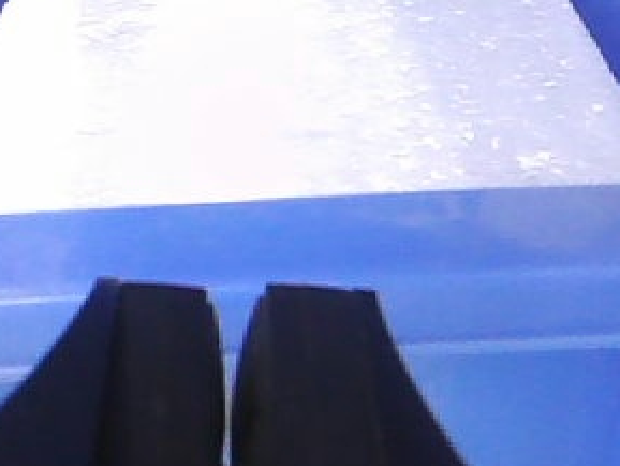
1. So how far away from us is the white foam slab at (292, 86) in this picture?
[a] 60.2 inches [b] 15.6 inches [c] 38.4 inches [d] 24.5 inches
[b] 15.6 inches
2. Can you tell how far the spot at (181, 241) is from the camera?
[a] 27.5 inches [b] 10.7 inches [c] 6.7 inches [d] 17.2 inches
[c] 6.7 inches
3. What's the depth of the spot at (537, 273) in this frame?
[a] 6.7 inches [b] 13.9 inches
[a] 6.7 inches
